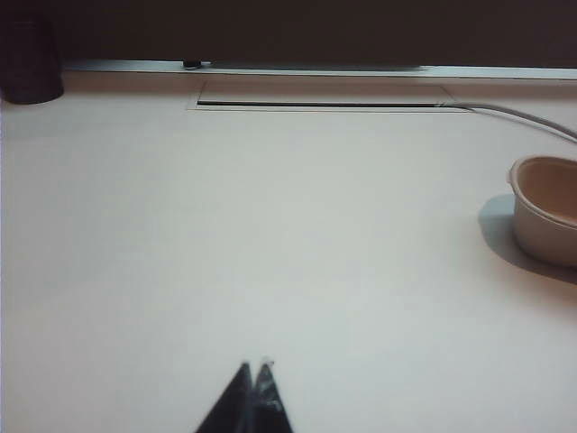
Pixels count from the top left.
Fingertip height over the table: 12.2 cm
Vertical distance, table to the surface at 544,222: 4.1 cm
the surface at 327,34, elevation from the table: 6.4 cm
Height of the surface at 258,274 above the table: 0.0 cm
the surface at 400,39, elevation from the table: 6.1 cm
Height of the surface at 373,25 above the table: 7.9 cm
